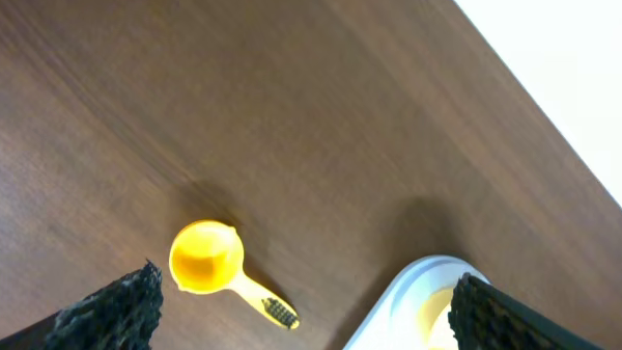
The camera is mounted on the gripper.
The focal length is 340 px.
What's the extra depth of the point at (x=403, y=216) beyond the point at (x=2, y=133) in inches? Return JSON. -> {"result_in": 4.5}
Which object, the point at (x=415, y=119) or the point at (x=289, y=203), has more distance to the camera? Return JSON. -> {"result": "point at (x=415, y=119)"}
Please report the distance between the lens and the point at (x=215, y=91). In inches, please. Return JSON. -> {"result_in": 13.7}
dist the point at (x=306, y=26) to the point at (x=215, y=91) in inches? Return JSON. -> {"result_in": 5.1}
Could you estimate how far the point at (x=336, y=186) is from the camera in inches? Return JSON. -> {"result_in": 15.0}
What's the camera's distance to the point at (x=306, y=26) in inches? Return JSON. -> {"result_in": 15.0}
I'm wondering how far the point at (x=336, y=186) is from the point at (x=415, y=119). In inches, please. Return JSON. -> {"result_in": 5.3}
